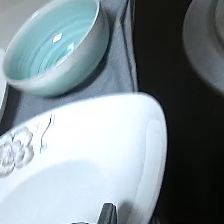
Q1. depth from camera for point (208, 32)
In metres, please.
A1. 0.264 metres

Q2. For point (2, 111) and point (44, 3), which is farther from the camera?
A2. point (44, 3)

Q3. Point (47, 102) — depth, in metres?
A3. 0.333 metres

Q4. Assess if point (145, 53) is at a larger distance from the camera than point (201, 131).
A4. yes

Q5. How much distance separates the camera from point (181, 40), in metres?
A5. 0.278 metres

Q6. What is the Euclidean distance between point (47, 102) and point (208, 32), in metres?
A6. 0.174 metres

